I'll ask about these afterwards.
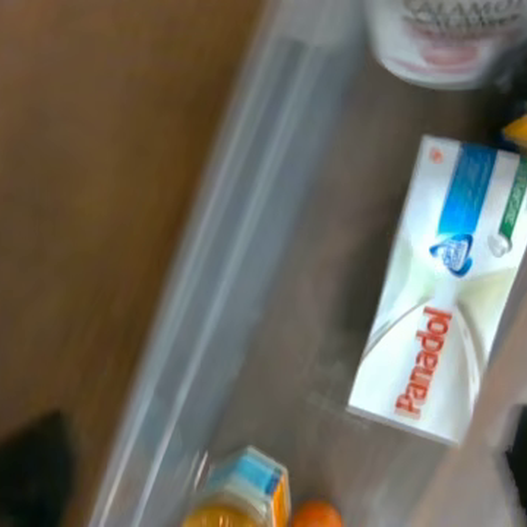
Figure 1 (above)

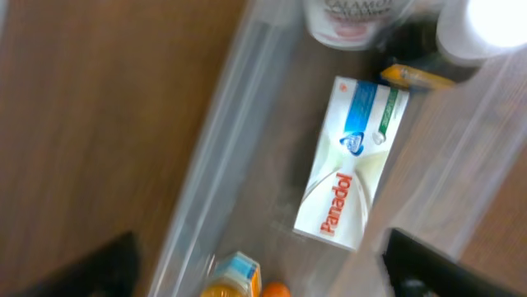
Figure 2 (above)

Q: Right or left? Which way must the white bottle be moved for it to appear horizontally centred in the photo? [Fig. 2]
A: left
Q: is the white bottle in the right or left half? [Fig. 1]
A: right
